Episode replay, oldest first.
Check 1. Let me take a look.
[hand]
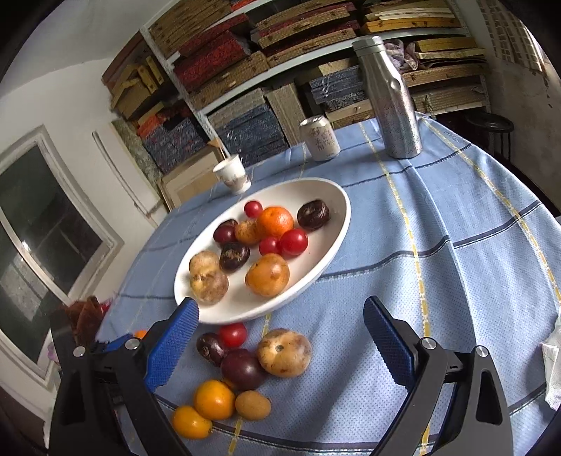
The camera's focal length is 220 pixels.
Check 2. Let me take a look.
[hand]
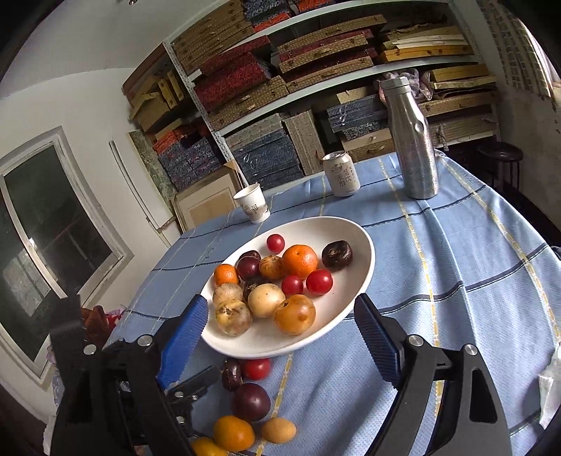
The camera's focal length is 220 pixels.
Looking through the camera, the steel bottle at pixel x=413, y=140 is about 270 millimetres away.
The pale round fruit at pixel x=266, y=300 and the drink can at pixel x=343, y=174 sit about 302 millimetres from each other.
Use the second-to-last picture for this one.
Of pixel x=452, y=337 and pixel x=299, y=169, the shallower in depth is pixel x=452, y=337.
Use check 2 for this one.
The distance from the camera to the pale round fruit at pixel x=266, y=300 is 240 millimetres.
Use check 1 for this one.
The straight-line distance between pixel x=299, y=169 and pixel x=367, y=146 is 157 millimetres.
